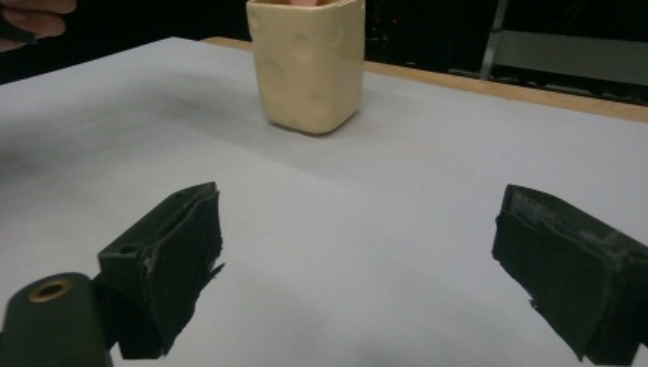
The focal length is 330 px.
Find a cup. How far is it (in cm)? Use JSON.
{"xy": [306, 37], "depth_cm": 25.4}
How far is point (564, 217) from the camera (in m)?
0.071
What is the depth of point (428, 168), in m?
0.265
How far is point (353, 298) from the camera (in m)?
0.176
